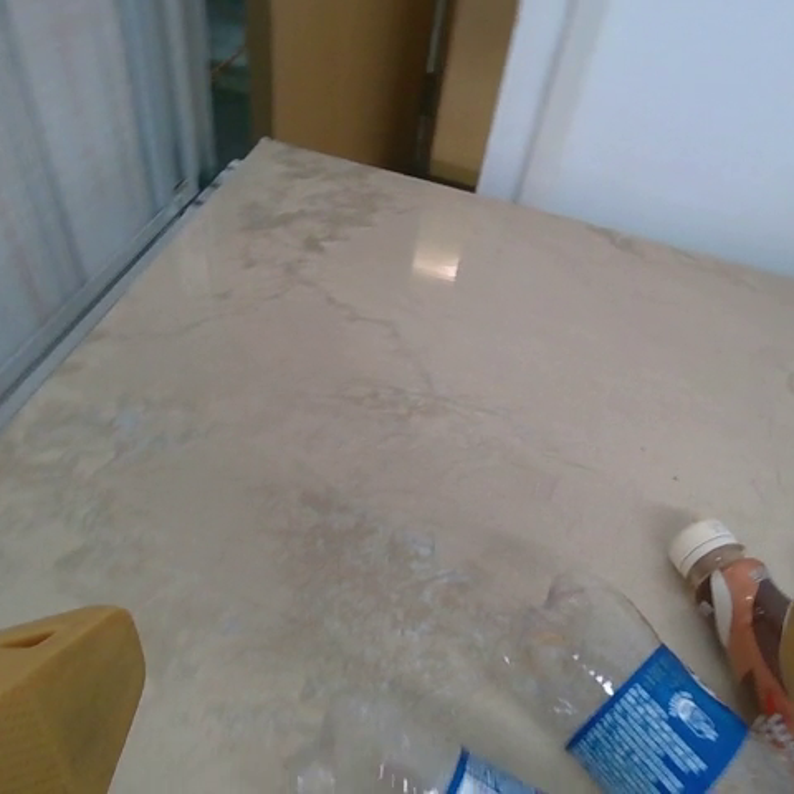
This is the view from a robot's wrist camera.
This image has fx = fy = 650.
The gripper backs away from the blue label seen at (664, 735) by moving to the left.
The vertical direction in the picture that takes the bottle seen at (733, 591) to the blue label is down.
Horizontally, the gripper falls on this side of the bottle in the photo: left
